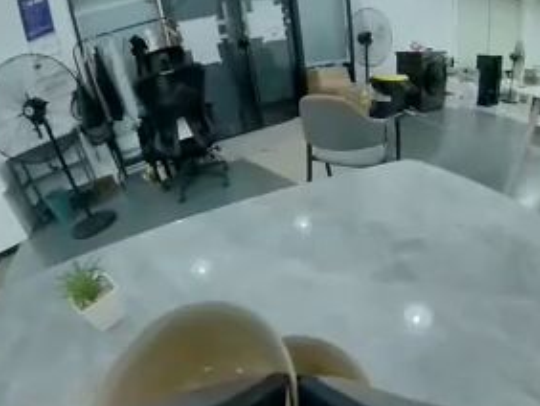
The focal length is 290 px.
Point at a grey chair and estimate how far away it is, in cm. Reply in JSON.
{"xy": [343, 133], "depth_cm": 124.8}
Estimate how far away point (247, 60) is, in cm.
326.4
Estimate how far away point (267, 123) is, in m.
3.79
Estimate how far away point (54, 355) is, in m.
0.28
